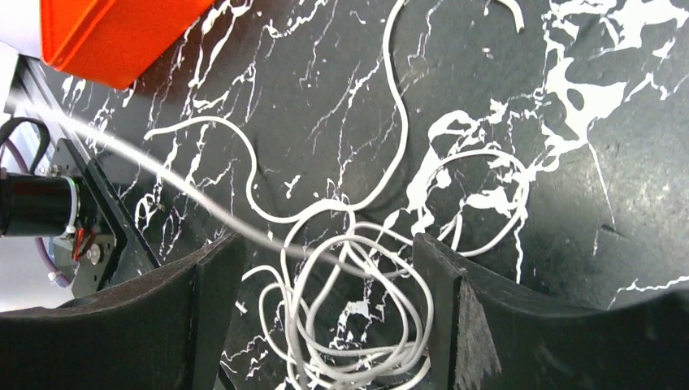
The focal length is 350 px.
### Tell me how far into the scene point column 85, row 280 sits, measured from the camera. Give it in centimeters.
35.6

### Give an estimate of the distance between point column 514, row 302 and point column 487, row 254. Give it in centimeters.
8.0

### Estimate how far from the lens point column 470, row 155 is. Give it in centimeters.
15.6

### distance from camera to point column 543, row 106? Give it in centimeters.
14.1

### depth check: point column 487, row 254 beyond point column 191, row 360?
yes

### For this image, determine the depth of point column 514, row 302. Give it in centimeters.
7.4

